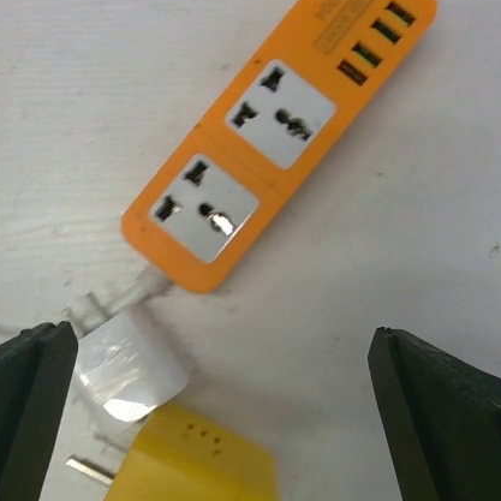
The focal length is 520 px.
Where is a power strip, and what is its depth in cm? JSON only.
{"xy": [292, 101], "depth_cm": 21.2}
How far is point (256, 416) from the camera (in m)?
0.243
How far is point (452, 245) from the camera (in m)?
0.241
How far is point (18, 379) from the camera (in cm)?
11.3
